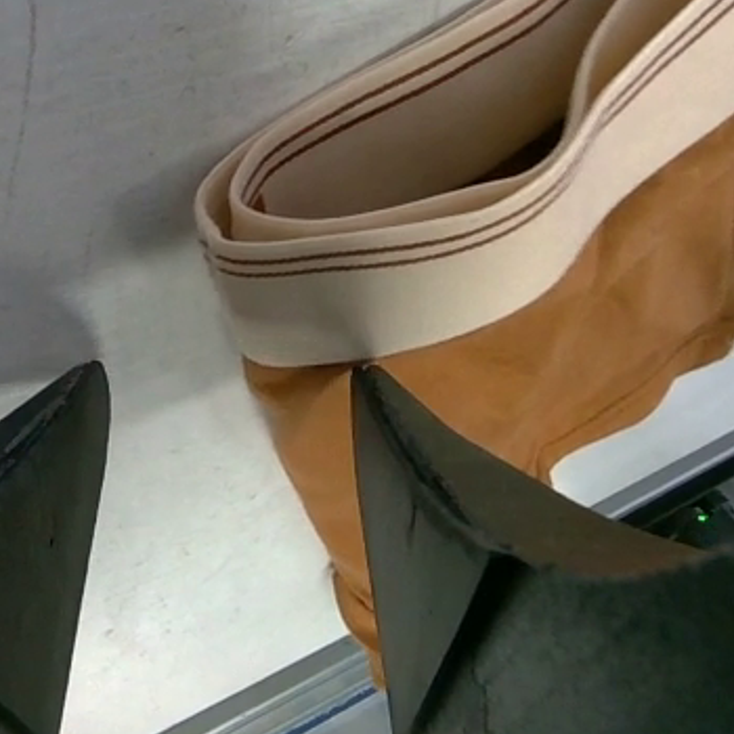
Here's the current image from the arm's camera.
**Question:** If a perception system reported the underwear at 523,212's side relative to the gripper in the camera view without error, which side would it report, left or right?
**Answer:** right

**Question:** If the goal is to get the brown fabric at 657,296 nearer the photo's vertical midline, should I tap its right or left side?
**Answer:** right

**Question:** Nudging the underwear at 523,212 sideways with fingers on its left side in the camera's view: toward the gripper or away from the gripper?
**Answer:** away from the gripper

